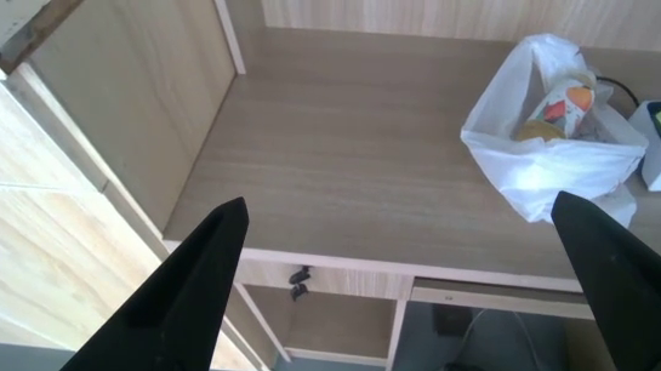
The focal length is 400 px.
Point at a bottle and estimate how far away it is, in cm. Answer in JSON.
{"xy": [557, 116], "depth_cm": 52.7}
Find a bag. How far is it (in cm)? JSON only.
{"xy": [583, 165], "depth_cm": 41.0}
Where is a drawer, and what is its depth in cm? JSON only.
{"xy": [262, 273], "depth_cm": 55.7}
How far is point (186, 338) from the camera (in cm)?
9.0
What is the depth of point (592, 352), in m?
0.978
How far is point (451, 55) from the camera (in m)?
0.698
